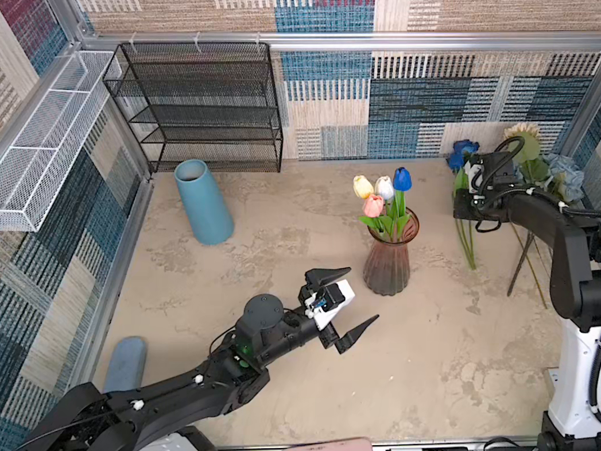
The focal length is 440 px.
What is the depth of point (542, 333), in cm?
92.1
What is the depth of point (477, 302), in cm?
96.9
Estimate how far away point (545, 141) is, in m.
1.259
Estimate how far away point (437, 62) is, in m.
1.057
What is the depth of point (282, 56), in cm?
102.7
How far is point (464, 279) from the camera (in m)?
1.001
